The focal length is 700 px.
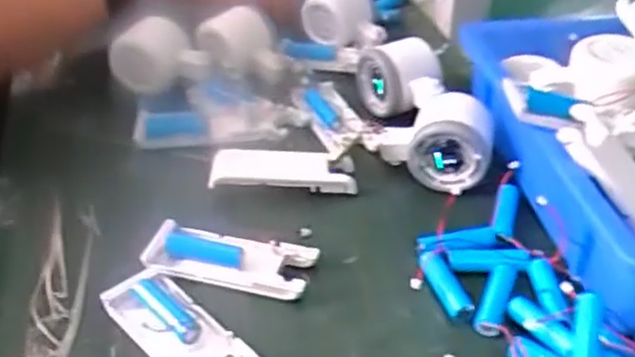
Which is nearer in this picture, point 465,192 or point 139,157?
point 465,192

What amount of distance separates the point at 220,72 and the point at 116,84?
0.09 m

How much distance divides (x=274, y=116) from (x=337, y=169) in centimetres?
8.6

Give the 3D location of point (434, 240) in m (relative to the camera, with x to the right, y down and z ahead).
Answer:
(0.076, 0.041, 0.451)

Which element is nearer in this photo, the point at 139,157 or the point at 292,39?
the point at 139,157

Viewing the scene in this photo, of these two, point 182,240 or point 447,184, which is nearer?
point 182,240

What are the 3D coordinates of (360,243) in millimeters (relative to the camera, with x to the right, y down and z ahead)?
(29, 43, 467)

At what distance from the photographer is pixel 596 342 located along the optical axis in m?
0.38

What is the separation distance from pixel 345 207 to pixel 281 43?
22.9cm

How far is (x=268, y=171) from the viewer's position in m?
0.51

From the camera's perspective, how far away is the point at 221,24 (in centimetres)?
60.2

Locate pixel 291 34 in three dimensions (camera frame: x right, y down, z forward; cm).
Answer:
(-2.5, -13.9, 67.2)

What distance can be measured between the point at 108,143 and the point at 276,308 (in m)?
0.22

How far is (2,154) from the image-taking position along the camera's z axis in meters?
0.54

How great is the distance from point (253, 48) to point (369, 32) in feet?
0.37

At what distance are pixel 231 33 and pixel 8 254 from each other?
25.9 centimetres

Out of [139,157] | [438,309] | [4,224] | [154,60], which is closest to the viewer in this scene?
[438,309]

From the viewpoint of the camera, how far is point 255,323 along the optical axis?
420 millimetres

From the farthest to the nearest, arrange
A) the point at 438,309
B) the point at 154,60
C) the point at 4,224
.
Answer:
1. the point at 154,60
2. the point at 4,224
3. the point at 438,309

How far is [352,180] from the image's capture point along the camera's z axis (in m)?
0.51

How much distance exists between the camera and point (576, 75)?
1.574ft

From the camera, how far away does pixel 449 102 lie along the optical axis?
507 millimetres

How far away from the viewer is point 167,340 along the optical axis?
1.323 feet
